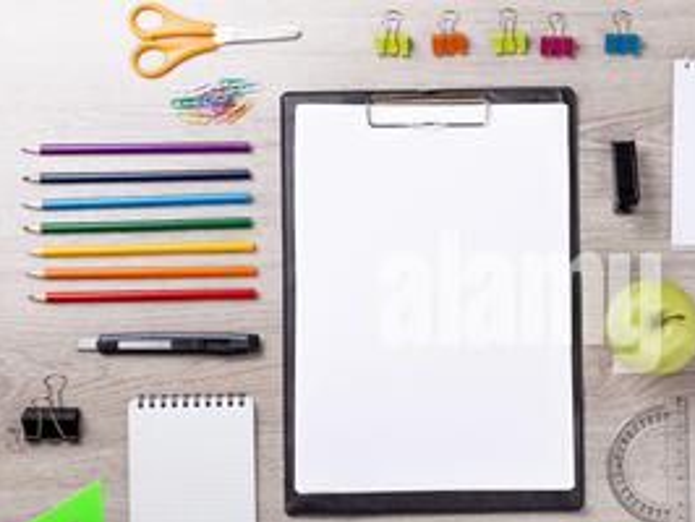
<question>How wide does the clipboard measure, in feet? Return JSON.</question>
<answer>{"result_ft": 0.7}</answer>
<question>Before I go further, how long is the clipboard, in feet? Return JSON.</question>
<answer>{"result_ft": 1.0}</answer>
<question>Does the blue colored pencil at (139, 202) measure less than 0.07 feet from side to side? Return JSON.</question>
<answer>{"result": true}</answer>
